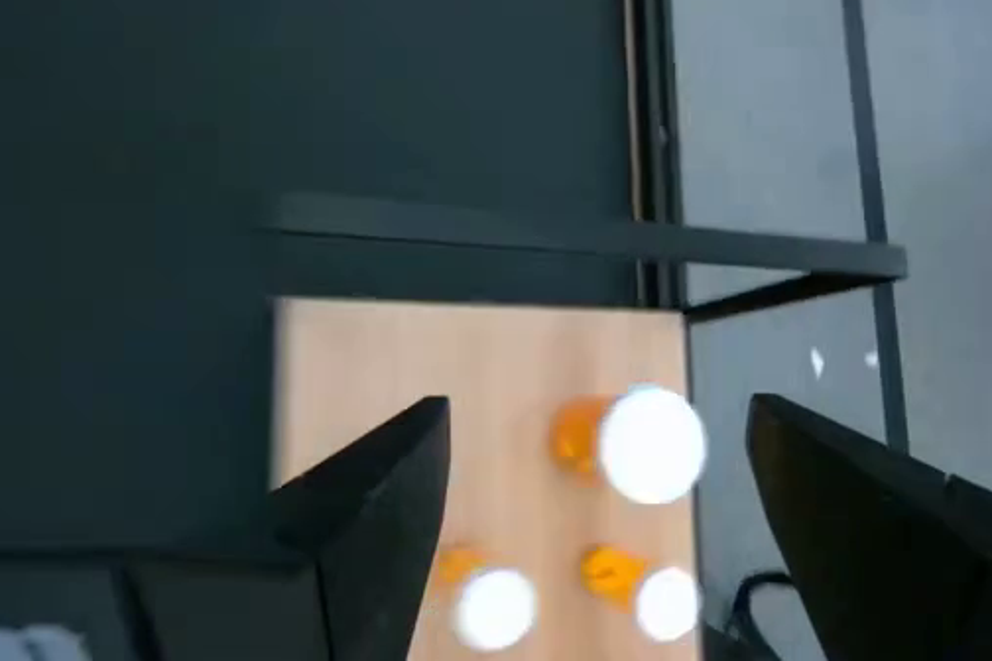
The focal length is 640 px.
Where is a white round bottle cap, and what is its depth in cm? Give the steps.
Pixel: (666, 604)
Edge pixels: (636, 620), (696, 590)
Span in pixels = √((696 - 636)² + (620 - 590)²) = 67 px
Real span ≈ 2.6 cm
Depth = focal length · real span / span in pixels = 640 · 2.6 / 67 = 24.8 cm
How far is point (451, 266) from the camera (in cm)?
34.5
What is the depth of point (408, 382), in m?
0.283
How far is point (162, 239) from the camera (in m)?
0.298
